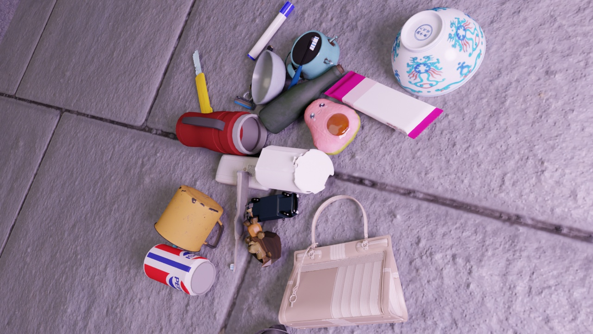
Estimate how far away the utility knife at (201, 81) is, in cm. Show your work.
Edges: (193, 53), (207, 113)
Actual size across the view ≈ 14.6 cm
Size in pixels = √((207 − 193)² + (113 − 53)²) = 62 px
Focal length ≈ 430 px
Depth = focal length × actual size ÷ size in pixels = 430 × 14.6 ÷ 62 = 101.3 cm
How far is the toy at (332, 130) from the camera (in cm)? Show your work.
Edges: (304, 121), (360, 121)
Actual size across the view ≈ 9.6 cm
Size in pixels = 360 − 304 = 56 px
Depth = focal length × actual size ÷ size in pixels = 430 × 9.6 ÷ 56 = 73.7 cm
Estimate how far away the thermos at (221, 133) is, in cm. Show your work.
Edges: (176, 133), (267, 133)
Actual size across the view ≈ 18.3 cm
Size in pixels = 267 − 176 = 91 px
Depth = focal length × actual size ÷ size in pixels = 430 × 18.3 ÷ 91 = 86.5 cm
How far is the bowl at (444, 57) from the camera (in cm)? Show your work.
Edges: (391, 52), (485, 52)
Actual size across the view ≈ 14.2 cm
Size in pixels = 485 − 391 = 94 px
Depth = focal length × actual size ÷ size in pixels = 430 × 14.2 ÷ 94 = 65.0 cm
